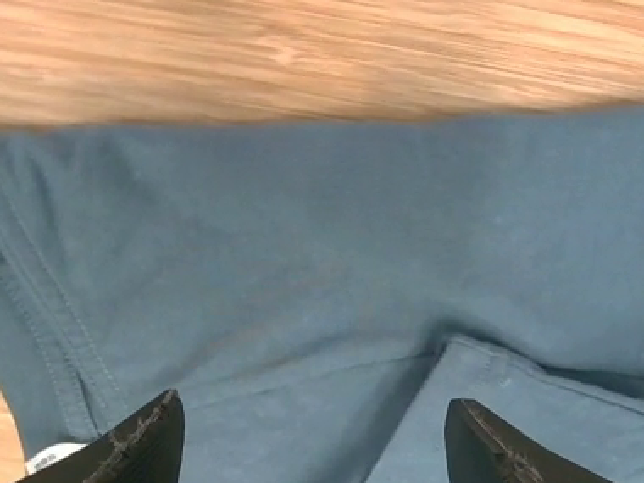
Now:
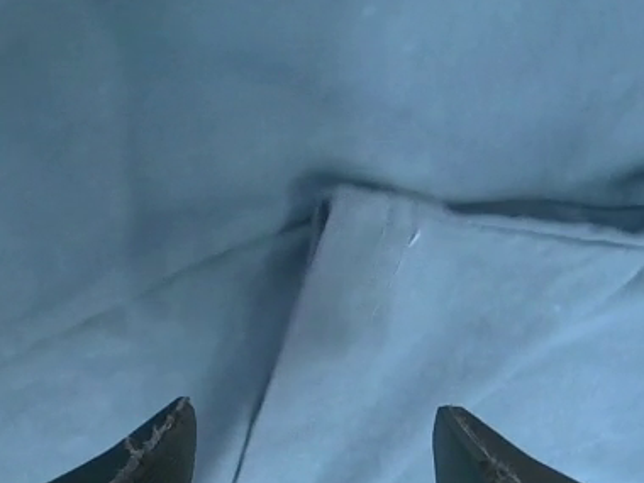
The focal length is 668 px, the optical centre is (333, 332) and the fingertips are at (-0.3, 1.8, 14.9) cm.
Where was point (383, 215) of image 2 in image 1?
[484, 361]
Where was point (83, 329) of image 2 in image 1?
[261, 396]
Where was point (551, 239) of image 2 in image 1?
[615, 406]
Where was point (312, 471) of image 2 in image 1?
out of view
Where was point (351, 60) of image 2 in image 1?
[484, 253]
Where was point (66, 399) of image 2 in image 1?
[237, 440]
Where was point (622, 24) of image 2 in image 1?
out of view
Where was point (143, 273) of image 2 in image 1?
[311, 367]
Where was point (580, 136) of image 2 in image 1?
out of view
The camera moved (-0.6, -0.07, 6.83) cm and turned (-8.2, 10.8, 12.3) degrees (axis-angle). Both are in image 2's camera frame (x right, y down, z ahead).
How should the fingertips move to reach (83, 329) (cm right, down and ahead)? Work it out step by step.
Same point in image 1: (261, 396)
Lens distortion: small
Corrected for the turn = (261, 396) rotated by (8.2, -10.8, -12.3) degrees = (137, 329)
Parallax in x = 137 - 83 = 54 px
Pixels from centre = 137 - 333 = -196 px
Depth = (focal length * move right - pixels from centre * move ahead) / parallax = (668 * (-0.6) - (-196) * 6.83) / 54 = (-400.8 - (-1338.68)) / 54 = 937.88 / 54 = 17.4 cm
Right of the camera = (x - centre x) * depth / focal length = (83 - 333) * 17.4 / 668 = -6.5 cm
Down from the camera = (y - centre y) * depth / focal length = (329 - 332) * 17.4 / 668 = -0.1 cm
Offset = (right, down, depth) - fingertips = (-6.5, -0.1, 17.4) - (-0.3, 1.8, 14.9) = (-6.2, -1.9, 2.5) cm
Between the fingers? no
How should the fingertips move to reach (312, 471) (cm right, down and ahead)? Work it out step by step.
Same point in image 1: out of view, so can't triangulate
Depth ≈ 21.2 cm
Right of the camera = (x - centre x) * depth / focal length = (312 - 333) * 21.2 / 668 = -0.7 cm
Down from the camera = (y - centre y) * depth / focal length = (471 - 332) * 21.2 / 668 = 4.4 cm
Offset = (right, down, depth) - fingertips = (-0.7, 4.4, 21.2) - (-0.3, 1.8, 14.9) = (-0.4, 2.6, 6.3) cm
Between the fingers? no
